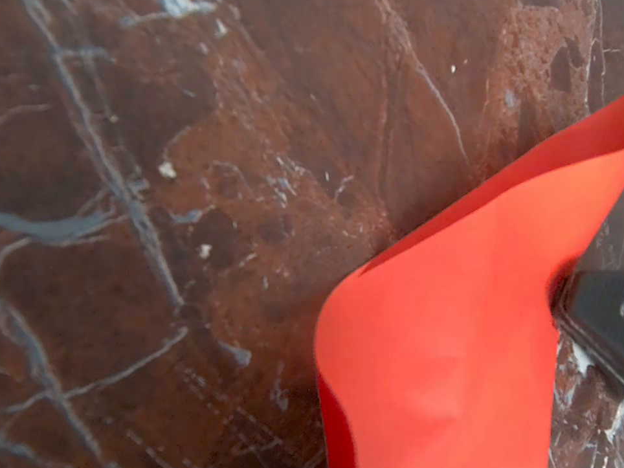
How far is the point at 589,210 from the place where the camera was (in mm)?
139

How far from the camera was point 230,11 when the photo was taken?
9.4cm

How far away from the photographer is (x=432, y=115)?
122 mm

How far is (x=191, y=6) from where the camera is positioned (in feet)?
0.294

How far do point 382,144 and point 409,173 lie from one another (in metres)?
0.011

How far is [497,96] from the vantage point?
138mm

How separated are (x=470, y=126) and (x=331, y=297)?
69 mm

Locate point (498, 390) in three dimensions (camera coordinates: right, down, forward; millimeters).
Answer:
(56, 44, 123)

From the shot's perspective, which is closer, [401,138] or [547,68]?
[401,138]

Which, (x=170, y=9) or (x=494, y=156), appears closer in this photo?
(x=170, y=9)

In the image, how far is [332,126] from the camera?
0.105m

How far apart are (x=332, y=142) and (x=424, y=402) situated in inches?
2.57

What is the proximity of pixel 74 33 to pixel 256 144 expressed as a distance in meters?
0.035

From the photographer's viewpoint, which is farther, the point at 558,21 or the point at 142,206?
the point at 558,21

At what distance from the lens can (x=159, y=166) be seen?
0.275ft

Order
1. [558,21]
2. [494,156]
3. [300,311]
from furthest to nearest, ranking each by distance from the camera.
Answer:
[558,21]
[494,156]
[300,311]

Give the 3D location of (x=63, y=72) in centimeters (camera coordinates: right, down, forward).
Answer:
(-4.1, -2.5, 7.7)

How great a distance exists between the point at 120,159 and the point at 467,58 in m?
0.102

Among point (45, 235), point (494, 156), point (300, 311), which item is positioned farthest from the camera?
point (494, 156)

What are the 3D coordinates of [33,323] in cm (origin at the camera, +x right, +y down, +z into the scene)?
(-4.4, 1.4, 7.2)

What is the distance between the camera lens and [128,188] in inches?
3.18

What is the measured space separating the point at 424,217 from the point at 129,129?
7.4 cm

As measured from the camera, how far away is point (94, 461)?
0.074 metres
